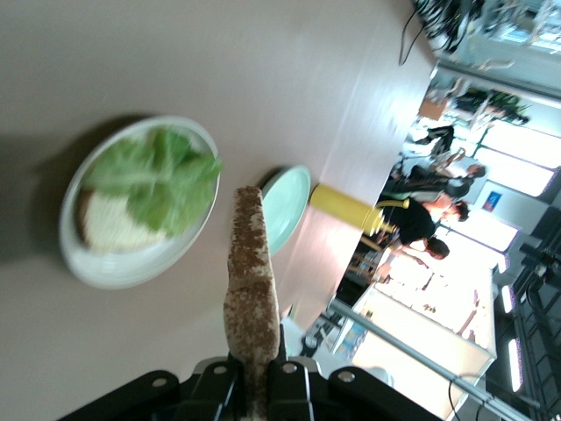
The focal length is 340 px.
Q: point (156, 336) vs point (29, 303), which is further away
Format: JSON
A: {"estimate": "point (156, 336)"}
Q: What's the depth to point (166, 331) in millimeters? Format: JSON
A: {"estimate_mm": 560}
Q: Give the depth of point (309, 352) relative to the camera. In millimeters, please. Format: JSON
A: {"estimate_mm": 1016}
